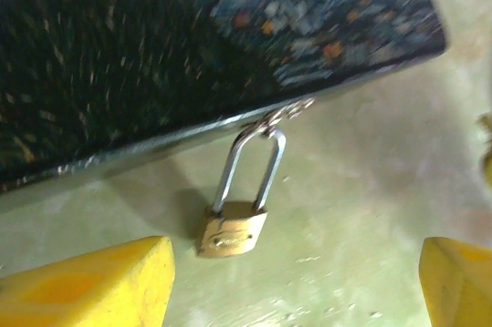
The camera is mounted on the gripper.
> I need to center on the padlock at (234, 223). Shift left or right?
left
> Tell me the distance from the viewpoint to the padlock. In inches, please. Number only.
7
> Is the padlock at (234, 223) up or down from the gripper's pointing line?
down
